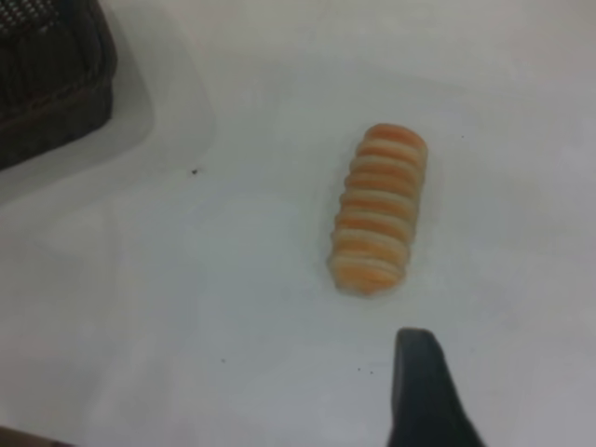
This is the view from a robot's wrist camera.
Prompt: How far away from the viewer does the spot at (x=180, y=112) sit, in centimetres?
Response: 54.9 cm

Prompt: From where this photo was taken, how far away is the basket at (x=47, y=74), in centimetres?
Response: 55.7 cm

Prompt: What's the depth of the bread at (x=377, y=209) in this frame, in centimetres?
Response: 44.5 cm

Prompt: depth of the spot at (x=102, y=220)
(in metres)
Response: 0.513 m

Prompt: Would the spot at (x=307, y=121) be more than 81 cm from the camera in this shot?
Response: no

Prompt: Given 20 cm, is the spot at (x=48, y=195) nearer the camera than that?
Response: no

